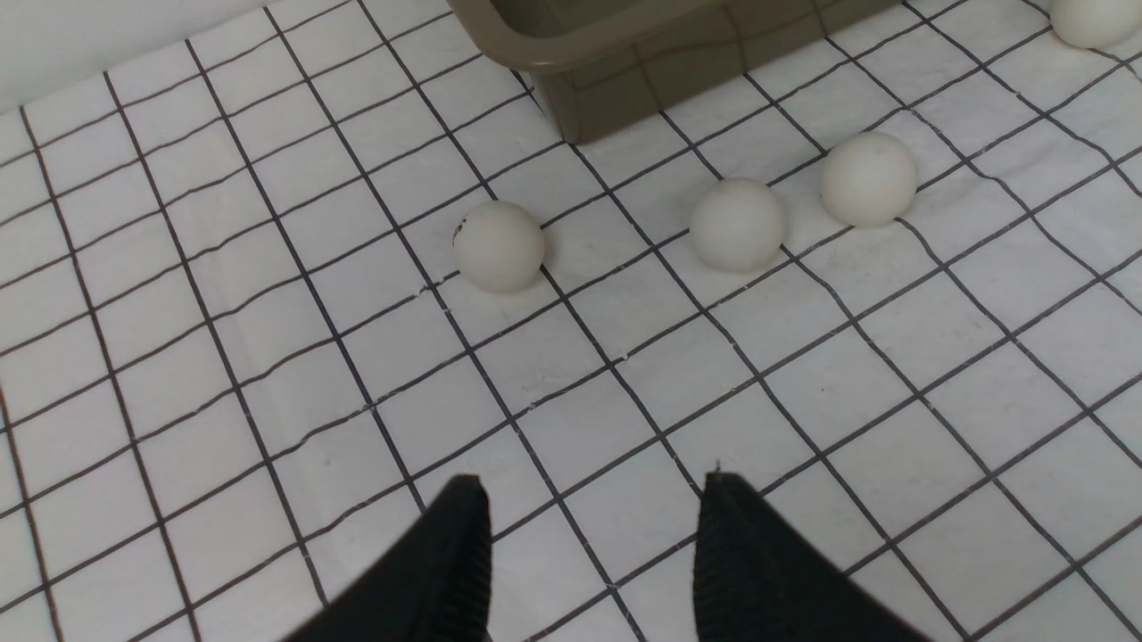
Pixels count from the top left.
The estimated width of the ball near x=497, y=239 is 1.5 in.
